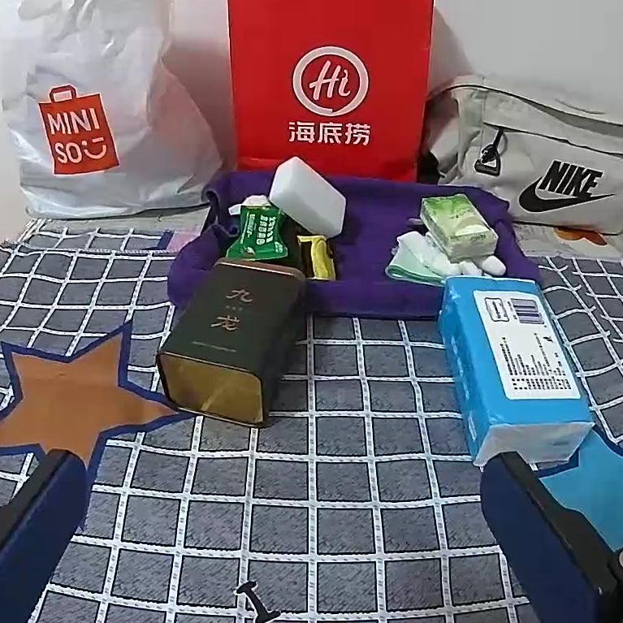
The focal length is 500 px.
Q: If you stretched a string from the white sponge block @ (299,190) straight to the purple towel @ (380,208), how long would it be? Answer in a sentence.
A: My estimate is 6.0 inches.
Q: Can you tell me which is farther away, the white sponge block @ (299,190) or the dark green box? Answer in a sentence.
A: The white sponge block is farther.
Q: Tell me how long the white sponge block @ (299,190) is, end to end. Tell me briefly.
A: About 3.5 inches, I think.
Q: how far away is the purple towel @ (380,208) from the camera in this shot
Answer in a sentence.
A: The depth is 23.3 inches.
